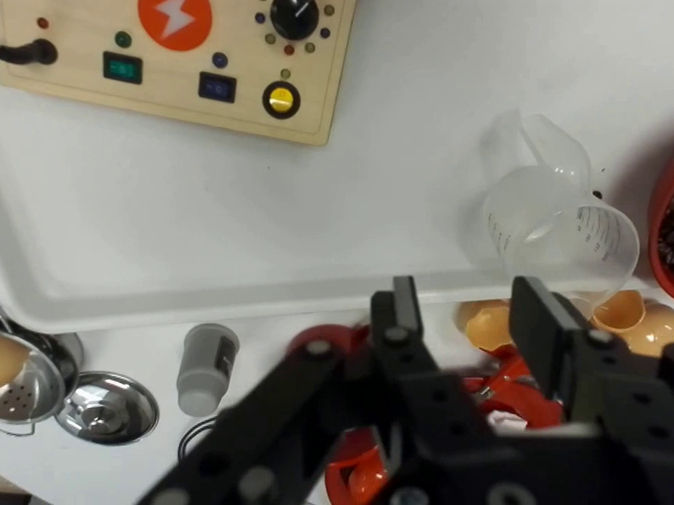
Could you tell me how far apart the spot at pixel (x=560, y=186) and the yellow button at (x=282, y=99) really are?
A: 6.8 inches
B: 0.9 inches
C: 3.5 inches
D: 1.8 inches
A
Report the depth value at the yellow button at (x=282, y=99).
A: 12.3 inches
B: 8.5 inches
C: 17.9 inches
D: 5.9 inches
A
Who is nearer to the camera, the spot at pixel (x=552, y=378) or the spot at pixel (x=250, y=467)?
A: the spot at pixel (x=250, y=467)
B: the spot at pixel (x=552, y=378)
A
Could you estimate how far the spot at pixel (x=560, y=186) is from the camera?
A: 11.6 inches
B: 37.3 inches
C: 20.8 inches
A
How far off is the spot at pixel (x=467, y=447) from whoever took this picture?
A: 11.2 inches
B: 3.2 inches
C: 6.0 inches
B
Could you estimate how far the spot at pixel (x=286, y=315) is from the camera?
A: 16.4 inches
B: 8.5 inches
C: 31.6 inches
A
